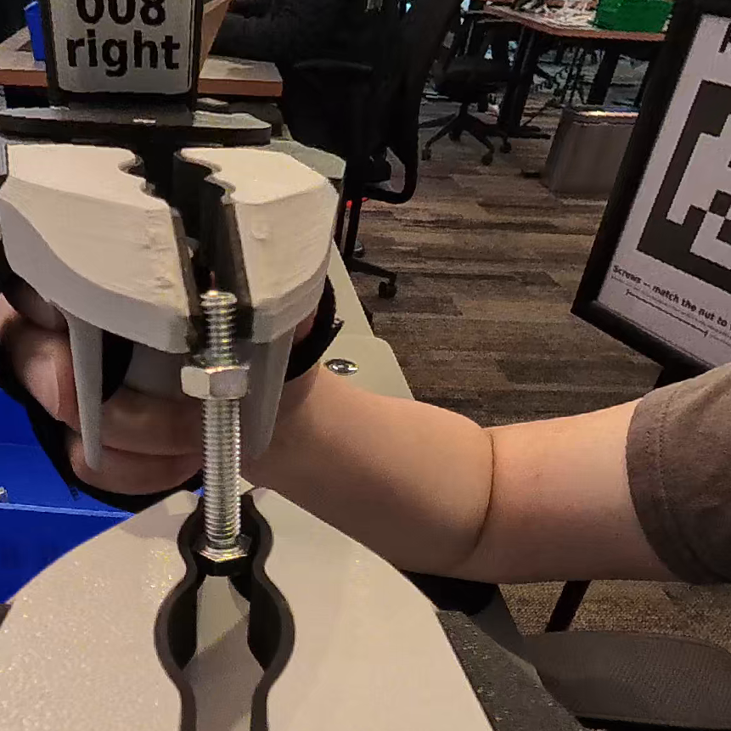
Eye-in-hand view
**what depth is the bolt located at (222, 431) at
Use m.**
It's roughly 0.103 m from the lens.

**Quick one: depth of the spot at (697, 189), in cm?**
Approximately 77.8 cm.

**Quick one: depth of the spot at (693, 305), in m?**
I'd say 0.793 m.

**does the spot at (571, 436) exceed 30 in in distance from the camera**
No.

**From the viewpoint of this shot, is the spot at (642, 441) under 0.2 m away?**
No.

